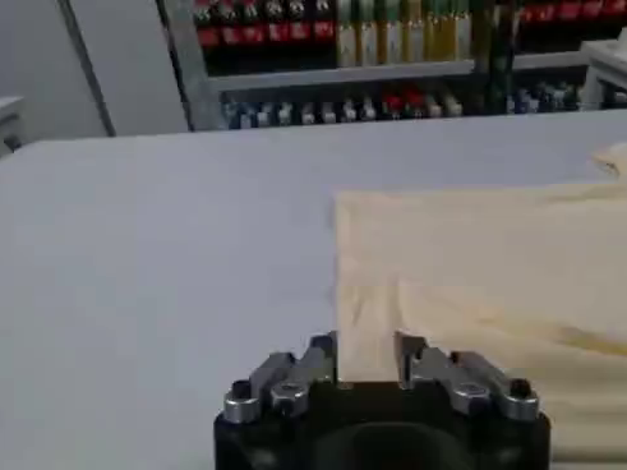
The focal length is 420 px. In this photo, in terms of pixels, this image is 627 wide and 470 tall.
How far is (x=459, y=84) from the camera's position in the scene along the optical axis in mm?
1466

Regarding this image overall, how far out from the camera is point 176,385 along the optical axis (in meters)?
0.284

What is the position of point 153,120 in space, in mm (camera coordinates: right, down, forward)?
(-757, -544, 2065)

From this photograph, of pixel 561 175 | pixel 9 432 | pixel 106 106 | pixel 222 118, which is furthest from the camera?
pixel 106 106

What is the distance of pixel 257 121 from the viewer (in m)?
1.450

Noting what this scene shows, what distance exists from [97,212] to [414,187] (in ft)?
1.214

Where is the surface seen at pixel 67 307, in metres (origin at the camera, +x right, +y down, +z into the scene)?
(-0.206, 0.061, 0.365)

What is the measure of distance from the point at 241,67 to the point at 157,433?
130.0cm

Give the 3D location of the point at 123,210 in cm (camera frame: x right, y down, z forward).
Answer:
(-22.0, -2.9, 50.5)

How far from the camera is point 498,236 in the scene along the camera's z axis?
0.385 m

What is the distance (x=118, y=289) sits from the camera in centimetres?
37.8

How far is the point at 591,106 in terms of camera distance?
117.4 centimetres

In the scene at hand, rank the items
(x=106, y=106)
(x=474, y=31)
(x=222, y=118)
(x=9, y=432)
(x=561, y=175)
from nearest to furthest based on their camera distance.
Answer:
(x=9, y=432), (x=561, y=175), (x=474, y=31), (x=222, y=118), (x=106, y=106)

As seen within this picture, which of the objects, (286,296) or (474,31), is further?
(474,31)

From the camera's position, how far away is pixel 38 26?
73.65 inches

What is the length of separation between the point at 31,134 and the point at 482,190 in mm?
2314

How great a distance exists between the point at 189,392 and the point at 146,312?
0.099m

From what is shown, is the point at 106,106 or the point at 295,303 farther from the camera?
the point at 106,106

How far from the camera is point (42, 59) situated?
76.38 inches

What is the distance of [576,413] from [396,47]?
1.292 meters

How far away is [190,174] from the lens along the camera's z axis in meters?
0.577

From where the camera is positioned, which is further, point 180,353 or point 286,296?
point 286,296

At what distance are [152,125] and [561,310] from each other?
2.102 meters
